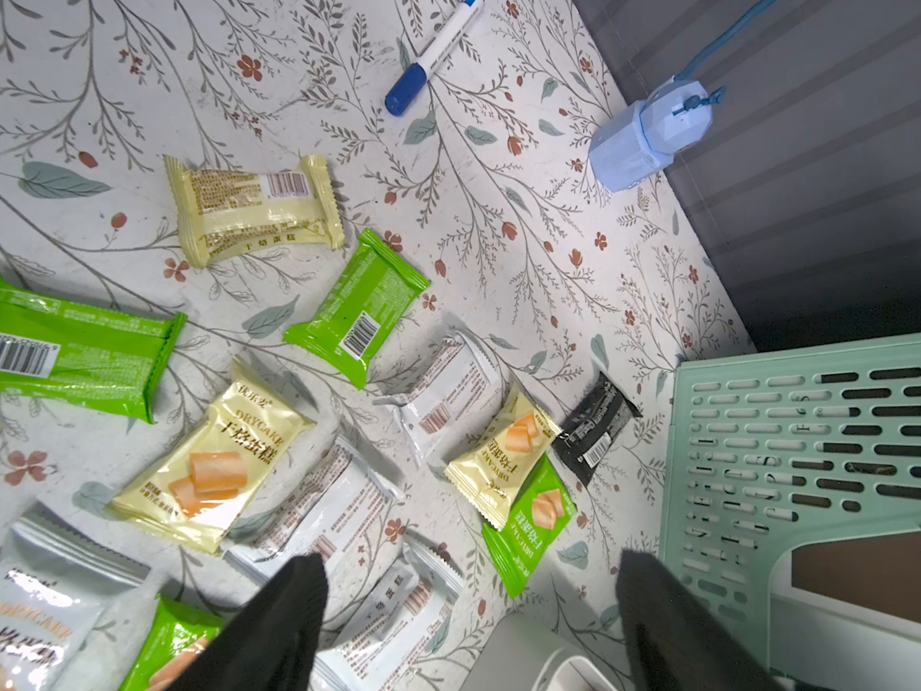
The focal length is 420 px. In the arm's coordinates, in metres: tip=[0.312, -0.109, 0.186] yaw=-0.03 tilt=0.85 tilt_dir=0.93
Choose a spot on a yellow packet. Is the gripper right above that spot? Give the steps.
Yellow packet: pixel (191, 492)
Going straight down, the gripper lands at: (306, 489)
Error right in the picture: about -0.053 m
Error up in the picture: about 0.002 m
Picture right, in the arm's axes = (cos(yaw), sin(yaw)) = (cos(-0.03), sin(-0.03)) = (1.000, -0.030)
Picture up, in the arm's axes = (-sin(yaw), cos(yaw)) = (0.030, 1.000)
Move = error right * picture right + error up * picture up = -0.053 * (1.000, -0.030) + 0.002 * (0.030, 1.000) = (-0.053, 0.004) m
Target = tip + move = (0.312, -0.109) + (-0.053, 0.004) = (0.259, -0.105) m
Length of the move = sqrt((-0.053)^2 + 0.004^2) = 0.053 m
Lined up (within 0.02 m)? 0.053 >= 0.02, so no
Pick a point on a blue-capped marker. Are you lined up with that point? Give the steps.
Blue-capped marker: pixel (423, 69)
Going straight down, the gripper lands at: (306, 489)
Error right in the picture: about 0.064 m
Error up in the picture: about 0.273 m
Picture right, in the arm's axes = (cos(yaw), sin(yaw)) = (cos(-0.03), sin(-0.03)) = (1.000, -0.030)
Picture up, in the arm's axes = (-sin(yaw), cos(yaw)) = (0.030, 1.000)
Move = error right * picture right + error up * picture up = 0.064 * (1.000, -0.030) + 0.273 * (0.030, 1.000) = (0.072, 0.271) m
Target = tip + move = (0.312, -0.109) + (0.072, 0.271) = (0.384, 0.162) m
Length of the move = sqrt(0.072^2 + 0.271^2) = 0.280 m
Lined up (within 0.02 m)? 0.280 >= 0.02, so no
